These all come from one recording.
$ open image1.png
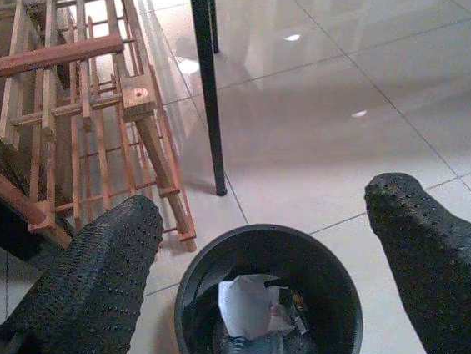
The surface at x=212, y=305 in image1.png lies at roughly 56.3cm from the camera.
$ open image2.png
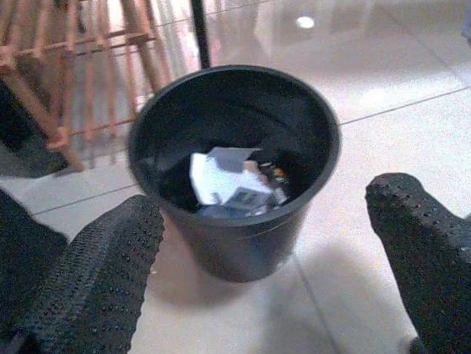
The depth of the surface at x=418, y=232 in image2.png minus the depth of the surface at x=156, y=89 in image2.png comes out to -48.8cm.
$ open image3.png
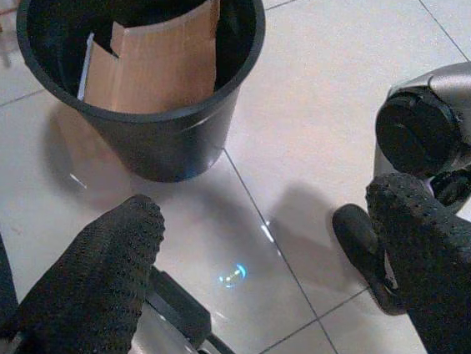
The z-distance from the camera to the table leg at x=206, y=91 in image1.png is 54.3cm.
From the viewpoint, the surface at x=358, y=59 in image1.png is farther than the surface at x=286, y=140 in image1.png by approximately 15.5cm.
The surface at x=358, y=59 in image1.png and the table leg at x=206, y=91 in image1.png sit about 68.2cm from each other.
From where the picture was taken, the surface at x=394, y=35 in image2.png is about 81.6cm away.
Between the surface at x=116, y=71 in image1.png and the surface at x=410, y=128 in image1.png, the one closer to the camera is the surface at x=116, y=71 in image1.png.
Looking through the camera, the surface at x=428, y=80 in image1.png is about 96.8cm away.
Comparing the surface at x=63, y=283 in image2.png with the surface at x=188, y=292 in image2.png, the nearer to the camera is the surface at x=63, y=283 in image2.png.
